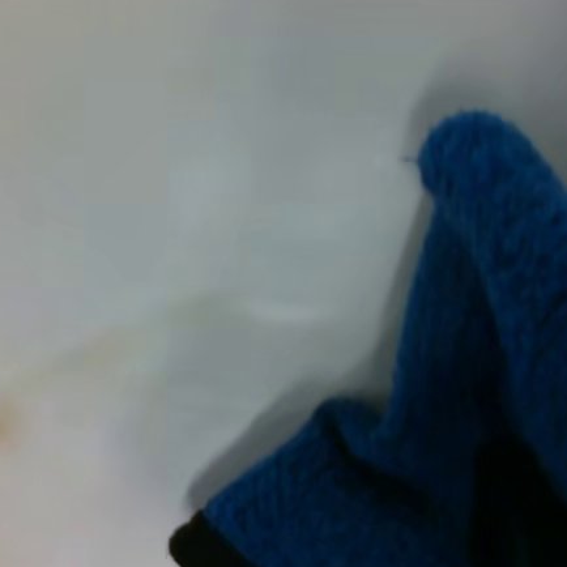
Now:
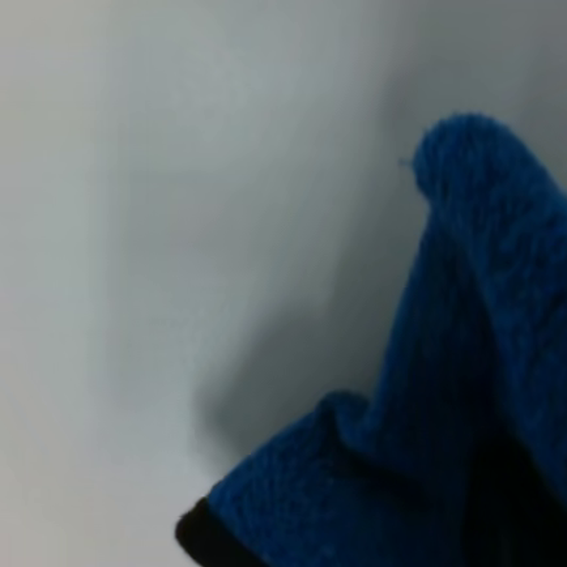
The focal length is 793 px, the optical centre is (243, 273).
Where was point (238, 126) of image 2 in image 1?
out of view
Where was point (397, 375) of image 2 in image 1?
moved
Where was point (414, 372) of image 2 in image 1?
moved
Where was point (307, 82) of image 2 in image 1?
out of view
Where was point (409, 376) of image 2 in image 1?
moved
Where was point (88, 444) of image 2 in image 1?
out of view
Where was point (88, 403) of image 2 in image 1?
out of view
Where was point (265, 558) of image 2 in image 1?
moved
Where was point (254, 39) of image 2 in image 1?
out of view
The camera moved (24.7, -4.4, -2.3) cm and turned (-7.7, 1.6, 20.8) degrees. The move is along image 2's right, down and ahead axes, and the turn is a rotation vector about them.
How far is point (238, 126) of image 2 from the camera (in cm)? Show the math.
In image 1: out of view, so can't triangulate
Depth by eye ≈ 13.9 cm
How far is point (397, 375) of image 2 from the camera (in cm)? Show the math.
In image 1: it moved, so can't triangulate
Depth by eye ≈ 13.0 cm
